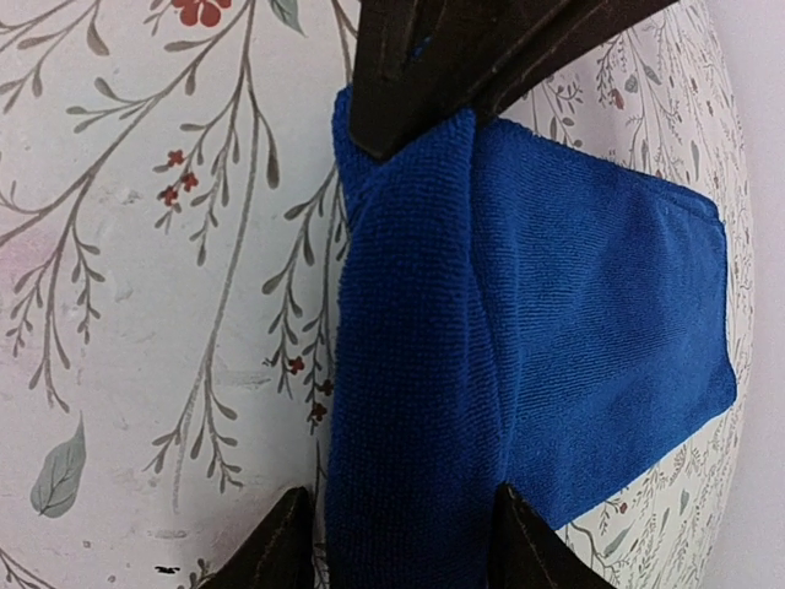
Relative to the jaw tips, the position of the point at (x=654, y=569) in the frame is lower.
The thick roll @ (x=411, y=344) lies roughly 0.046 m from the fingertips.
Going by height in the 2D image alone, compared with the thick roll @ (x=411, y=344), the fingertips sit lower.
